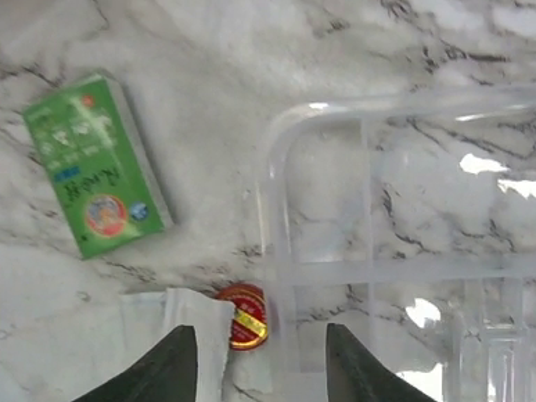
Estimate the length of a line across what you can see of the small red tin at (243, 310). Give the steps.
True size: about 2.6 cm
Edges: (235, 283), (255, 348)
Apparent size = sqrt((255 - 235)^2 + (348 - 283)^2) = 68 px
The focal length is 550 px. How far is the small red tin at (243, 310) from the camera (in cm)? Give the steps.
Depth = focal length * true size / apparent size = 550 * 2.6 / 68 = 21.0 cm
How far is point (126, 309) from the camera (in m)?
0.211
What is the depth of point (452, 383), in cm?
21.2
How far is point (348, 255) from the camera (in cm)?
20.6
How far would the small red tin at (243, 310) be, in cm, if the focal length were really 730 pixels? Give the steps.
Depth = focal length * true size / apparent size = 730 * 2.6 / 68 = 27.9 cm
